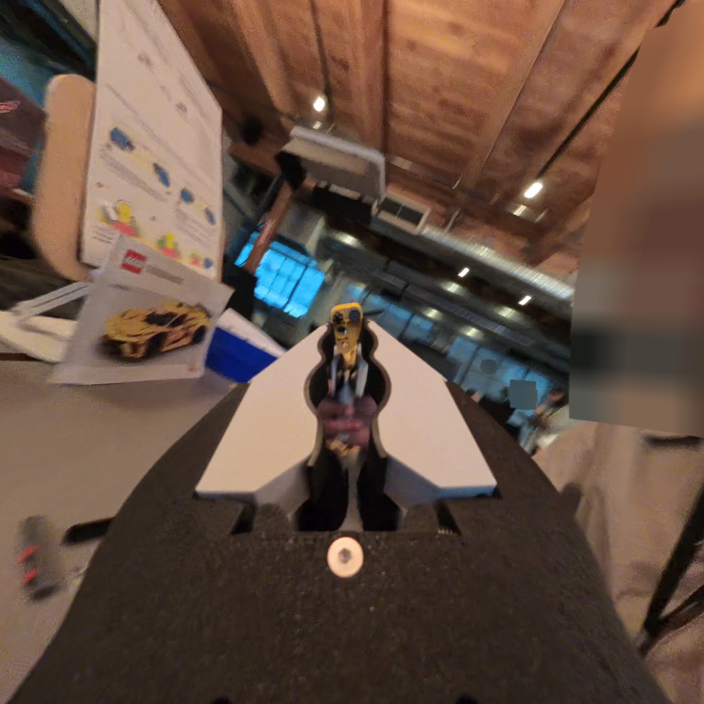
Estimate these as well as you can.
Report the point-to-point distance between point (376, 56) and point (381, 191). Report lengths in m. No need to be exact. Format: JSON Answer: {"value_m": 2.8}
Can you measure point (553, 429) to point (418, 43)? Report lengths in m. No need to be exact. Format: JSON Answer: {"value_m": 4.6}
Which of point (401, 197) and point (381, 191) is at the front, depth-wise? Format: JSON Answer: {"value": "point (381, 191)"}
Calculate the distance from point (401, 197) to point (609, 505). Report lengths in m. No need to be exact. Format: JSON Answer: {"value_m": 4.0}
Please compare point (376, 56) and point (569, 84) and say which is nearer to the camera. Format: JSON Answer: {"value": "point (569, 84)"}
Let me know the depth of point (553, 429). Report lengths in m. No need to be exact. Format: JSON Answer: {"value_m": 4.1}
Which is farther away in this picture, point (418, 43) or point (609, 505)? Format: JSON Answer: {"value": "point (418, 43)"}
